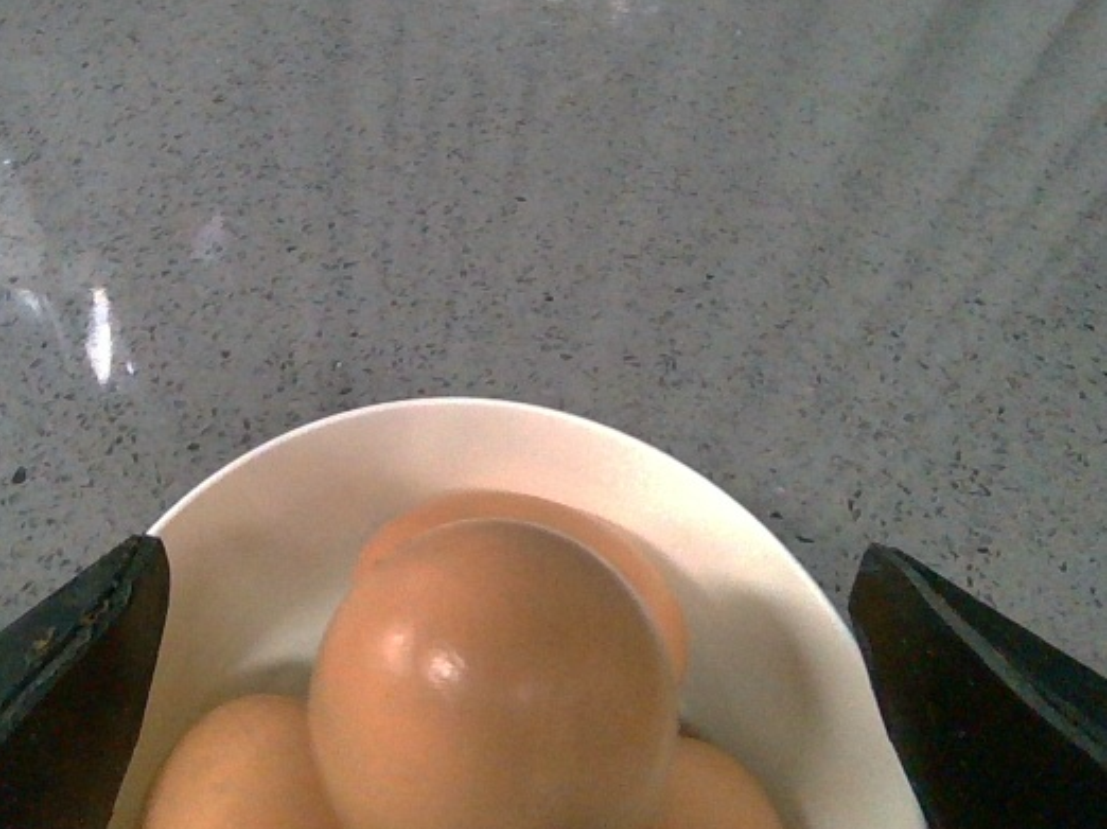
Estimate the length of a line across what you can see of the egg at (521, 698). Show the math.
True span ~ 4.2 cm
Opposite edges: (310, 698), (675, 698)
Span in the image = 675 - 310 = 365 px
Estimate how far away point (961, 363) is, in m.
0.230
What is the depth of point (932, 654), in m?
0.087
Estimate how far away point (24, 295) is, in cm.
22.1
